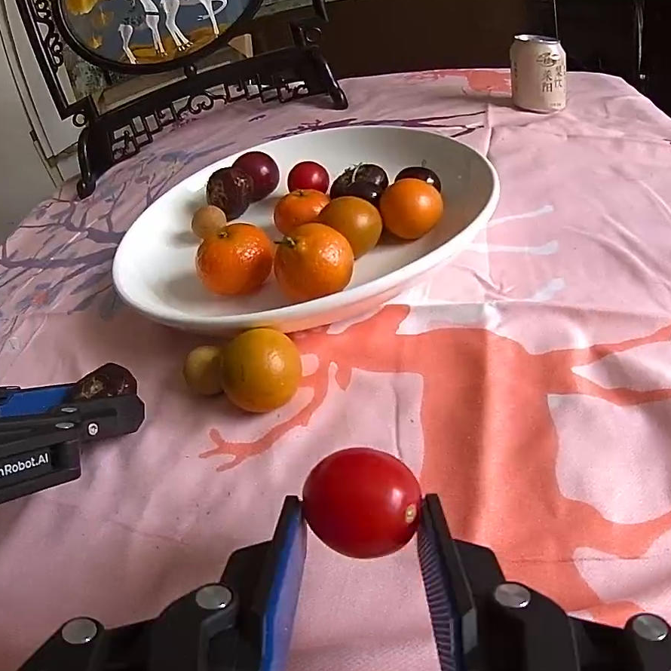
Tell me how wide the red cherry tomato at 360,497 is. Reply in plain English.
I'd estimate 29mm.
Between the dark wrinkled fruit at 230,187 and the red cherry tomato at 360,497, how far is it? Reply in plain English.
I get 282mm.
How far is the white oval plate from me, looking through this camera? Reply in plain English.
It's about 292mm away.
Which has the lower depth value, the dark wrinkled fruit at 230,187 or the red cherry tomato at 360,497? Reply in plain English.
That would be the red cherry tomato.
